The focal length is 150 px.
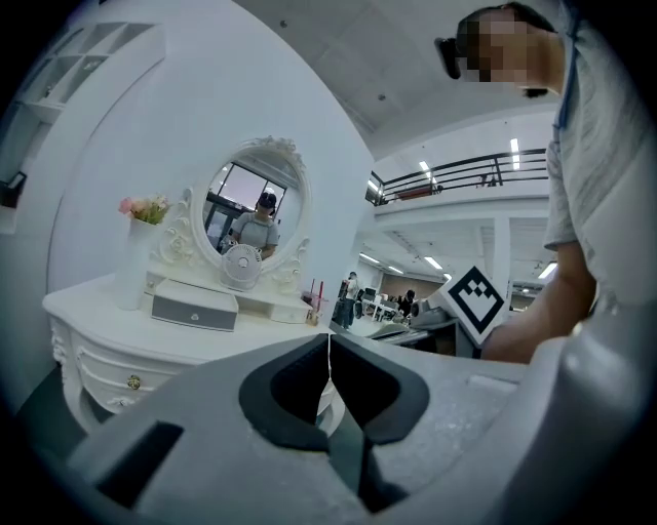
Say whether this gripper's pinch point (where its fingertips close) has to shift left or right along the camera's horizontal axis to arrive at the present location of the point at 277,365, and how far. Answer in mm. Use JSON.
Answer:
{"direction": "left", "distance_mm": 33}

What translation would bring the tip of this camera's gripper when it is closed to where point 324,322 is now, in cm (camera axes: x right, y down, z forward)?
(-3.5, 35.0, 83.2)

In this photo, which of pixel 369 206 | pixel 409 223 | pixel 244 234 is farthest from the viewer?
pixel 369 206

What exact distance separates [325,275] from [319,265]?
81 millimetres

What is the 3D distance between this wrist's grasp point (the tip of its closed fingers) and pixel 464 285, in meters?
0.126

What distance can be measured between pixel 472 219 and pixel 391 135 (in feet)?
11.462

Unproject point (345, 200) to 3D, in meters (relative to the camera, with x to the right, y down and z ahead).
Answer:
(0.106, -0.381, 0.970)

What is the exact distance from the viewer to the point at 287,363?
0.067 m

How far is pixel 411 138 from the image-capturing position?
3191mm

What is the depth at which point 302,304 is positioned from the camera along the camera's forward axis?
2.413 ft

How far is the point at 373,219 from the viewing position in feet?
11.514

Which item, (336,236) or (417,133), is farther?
(417,133)

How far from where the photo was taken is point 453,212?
2.115 meters

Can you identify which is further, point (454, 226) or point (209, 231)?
point (454, 226)

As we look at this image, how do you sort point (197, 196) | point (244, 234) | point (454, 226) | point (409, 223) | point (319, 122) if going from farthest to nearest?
point (409, 223) → point (454, 226) → point (319, 122) → point (244, 234) → point (197, 196)

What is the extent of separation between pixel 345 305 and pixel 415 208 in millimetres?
2950

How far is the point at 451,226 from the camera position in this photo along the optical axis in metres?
2.342

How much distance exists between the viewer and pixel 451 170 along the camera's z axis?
2.508m

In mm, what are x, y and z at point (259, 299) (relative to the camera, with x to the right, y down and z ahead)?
(-278, 163, 577)

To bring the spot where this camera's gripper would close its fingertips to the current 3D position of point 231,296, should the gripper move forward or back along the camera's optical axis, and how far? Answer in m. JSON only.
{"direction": "forward", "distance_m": 0.384}

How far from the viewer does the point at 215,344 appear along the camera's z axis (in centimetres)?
31.9

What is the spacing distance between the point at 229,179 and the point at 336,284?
0.825m

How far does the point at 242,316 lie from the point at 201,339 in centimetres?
24.5

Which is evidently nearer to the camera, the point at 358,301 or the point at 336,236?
the point at 336,236

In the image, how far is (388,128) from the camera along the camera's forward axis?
3718 millimetres

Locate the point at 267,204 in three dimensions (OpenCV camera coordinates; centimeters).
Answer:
(-30.9, -27.4, 72.8)

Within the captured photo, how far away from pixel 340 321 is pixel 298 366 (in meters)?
4.436
